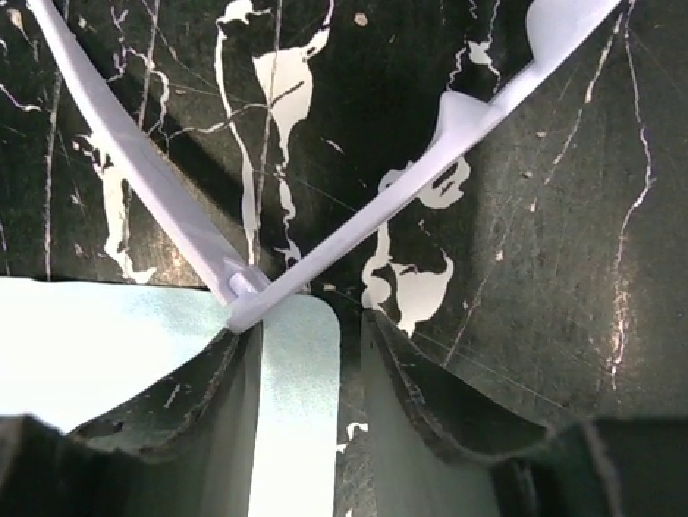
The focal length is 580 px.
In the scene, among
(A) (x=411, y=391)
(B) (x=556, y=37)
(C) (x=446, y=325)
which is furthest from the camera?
(C) (x=446, y=325)

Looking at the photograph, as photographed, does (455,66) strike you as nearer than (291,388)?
Yes

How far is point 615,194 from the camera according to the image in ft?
0.464

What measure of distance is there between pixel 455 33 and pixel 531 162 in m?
0.035

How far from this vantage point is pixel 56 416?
16.5 cm

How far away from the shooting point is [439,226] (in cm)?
14.5

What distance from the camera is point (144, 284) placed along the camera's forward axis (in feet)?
0.500

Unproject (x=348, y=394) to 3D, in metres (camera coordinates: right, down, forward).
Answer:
(0.001, 0.037, 0.160)

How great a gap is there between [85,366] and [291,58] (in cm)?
10.2

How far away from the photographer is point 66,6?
132mm

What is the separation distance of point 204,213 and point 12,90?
5.9 cm

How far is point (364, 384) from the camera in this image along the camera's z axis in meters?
0.154

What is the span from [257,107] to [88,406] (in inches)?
3.90

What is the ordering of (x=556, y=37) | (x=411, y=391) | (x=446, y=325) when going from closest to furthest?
1. (x=411, y=391)
2. (x=556, y=37)
3. (x=446, y=325)

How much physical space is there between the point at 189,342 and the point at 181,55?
2.96 inches

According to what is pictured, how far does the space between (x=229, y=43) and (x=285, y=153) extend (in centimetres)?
2.9

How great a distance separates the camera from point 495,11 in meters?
0.130

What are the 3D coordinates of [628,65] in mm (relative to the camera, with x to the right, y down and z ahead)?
(65, -44, 133)

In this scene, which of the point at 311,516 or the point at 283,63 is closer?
the point at 283,63

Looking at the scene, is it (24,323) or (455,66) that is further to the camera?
(24,323)

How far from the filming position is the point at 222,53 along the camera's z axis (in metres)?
0.135

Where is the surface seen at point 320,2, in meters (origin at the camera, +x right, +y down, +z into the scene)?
(-0.005, -0.059, 0.131)

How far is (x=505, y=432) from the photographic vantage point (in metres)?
0.077
